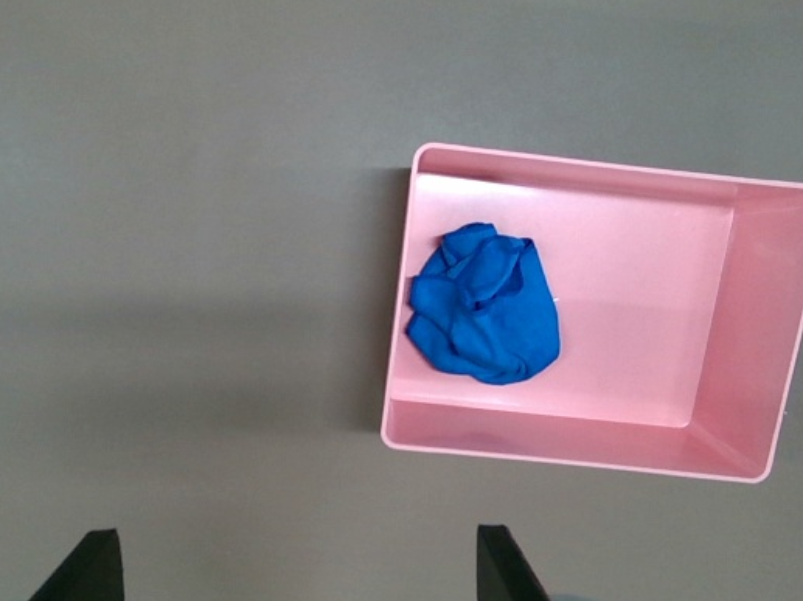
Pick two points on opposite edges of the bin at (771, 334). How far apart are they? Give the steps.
Physical size ≈ 32.6 cm
Edge pixels: (397, 294), (798, 338)
Apparent size = √((798 − 397)² + (338 − 294)²) = 403 px
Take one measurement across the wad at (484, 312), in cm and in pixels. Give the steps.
Physical size ≈ 14.2 cm
Edge pixels: (478, 379), (494, 226)
Apparent size = √((494 − 478)² + (379 − 226)²) = 154 px
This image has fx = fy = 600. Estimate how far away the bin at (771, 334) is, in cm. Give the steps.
Depth = focal length × physical size / apparent size = 600 × 32.6 / 403 = 48.5 cm
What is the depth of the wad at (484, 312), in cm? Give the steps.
Depth = focal length × physical size / apparent size = 600 × 14.2 / 154 = 55.3 cm
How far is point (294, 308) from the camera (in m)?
0.57
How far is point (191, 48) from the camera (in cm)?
53.2
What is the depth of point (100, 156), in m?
0.55
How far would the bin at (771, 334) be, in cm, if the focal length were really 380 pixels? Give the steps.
Depth = focal length × physical size / apparent size = 380 × 32.6 / 403 = 30.7 cm
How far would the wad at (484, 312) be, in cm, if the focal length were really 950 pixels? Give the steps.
Depth = focal length × physical size / apparent size = 950 × 14.2 / 154 = 87.6 cm
